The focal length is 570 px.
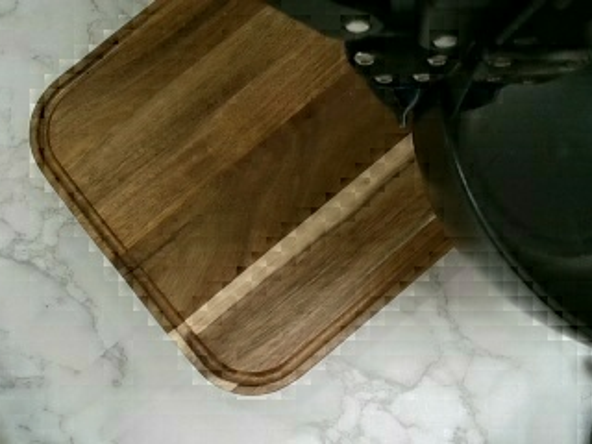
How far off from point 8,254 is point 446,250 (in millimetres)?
355

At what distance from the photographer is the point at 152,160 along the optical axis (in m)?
0.47

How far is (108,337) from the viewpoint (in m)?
0.46

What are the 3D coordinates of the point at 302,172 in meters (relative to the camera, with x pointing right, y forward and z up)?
(0.005, 0.455, 0.039)

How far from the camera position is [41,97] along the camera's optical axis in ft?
1.59

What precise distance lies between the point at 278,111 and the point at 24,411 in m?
0.31

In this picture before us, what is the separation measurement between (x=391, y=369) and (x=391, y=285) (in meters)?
0.06

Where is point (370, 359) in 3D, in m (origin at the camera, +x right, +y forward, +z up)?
(0.058, 0.443, -0.107)

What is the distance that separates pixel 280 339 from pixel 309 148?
0.498 ft

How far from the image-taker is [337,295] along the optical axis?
44.0 centimetres

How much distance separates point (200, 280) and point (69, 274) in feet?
0.37

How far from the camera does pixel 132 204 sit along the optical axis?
0.46 meters

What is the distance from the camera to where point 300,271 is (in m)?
0.44

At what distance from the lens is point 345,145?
0.46 meters

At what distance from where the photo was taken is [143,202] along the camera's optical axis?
18.11 inches

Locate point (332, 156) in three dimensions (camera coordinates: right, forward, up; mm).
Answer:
(29, 456, 53)

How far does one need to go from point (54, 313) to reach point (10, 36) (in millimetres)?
243

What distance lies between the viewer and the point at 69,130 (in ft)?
1.56
